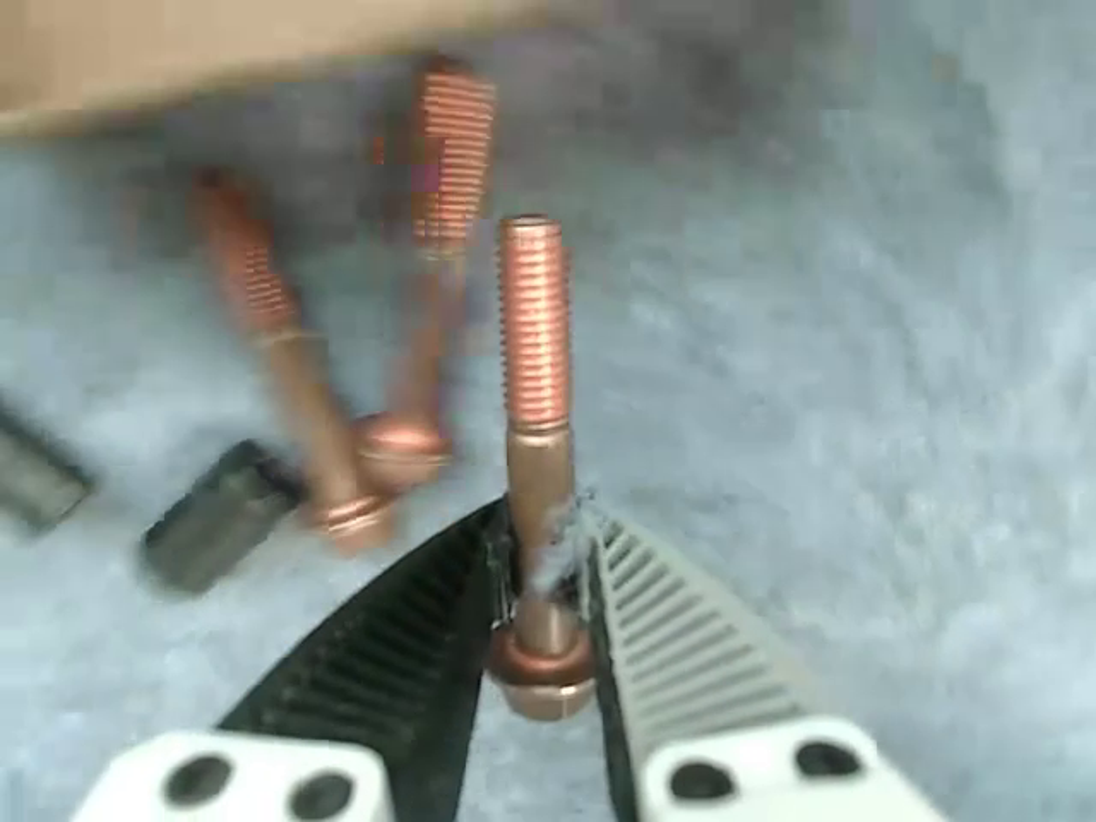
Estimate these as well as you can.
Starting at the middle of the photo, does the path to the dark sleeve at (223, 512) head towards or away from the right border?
away from
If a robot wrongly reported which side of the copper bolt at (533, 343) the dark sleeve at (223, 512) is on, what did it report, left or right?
right
